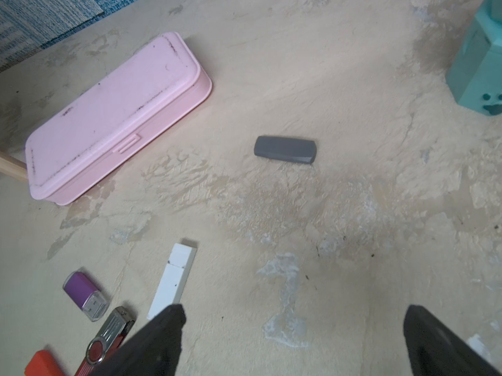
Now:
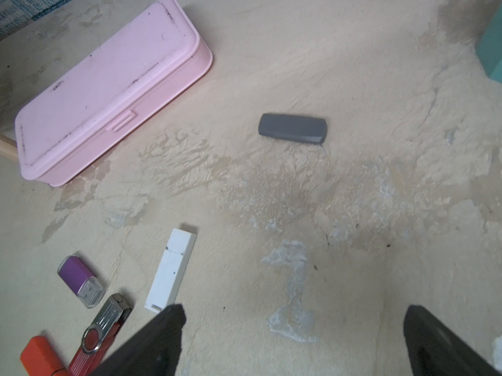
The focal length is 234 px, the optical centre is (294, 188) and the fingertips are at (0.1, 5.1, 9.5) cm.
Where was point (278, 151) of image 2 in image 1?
[272, 170]
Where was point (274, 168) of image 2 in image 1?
[269, 186]
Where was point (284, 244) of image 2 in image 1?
[278, 256]
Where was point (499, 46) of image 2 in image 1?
[463, 78]
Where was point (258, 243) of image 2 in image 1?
[254, 256]
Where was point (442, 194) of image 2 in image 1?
[420, 208]
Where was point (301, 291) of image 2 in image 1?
[294, 300]
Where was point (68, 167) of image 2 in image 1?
[75, 187]
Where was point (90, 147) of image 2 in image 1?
[96, 168]
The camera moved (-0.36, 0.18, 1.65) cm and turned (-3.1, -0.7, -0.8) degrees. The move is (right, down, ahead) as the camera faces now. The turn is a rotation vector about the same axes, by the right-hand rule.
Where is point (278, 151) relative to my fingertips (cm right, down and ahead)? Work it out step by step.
Match in image 1: (272, 170)
Lens distortion: small
Without the rotation = (272, 170) rotated by (3.1, 0.7, 0.8) degrees = (275, 157)
Parallax in y = 157 − 151 = 6 px, too small to triangulate
Estimated depth ≈ 18.8 cm
Right of the camera ≈ -1.3 cm
Down from the camera ≈ -2.8 cm
Offset = (right, down, depth) − fingertips = (-1.3, -2.8, 18.8) − (0.1, 5.1, 9.5) = (-1.4, -7.9, 9.3) cm
Is that point where the fingertips would close? no
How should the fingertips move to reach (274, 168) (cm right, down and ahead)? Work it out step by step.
Match in image 1: (269, 186)
Lens distortion: small
Without the rotation = (269, 186) rotated by (3.1, 0.7, 0.8) degrees = (272, 173)
Parallax in y = 173 − 168 = 5 px, too small to triangulate
Estimated depth ≈ 18.5 cm
Right of the camera ≈ -1.5 cm
Down from the camera ≈ -1.4 cm
Offset = (right, down, depth) − fingertips = (-1.5, -1.4, 18.5) − (0.1, 5.1, 9.5) = (-1.6, -6.5, 9.0) cm
Is that point where the fingertips would close? no
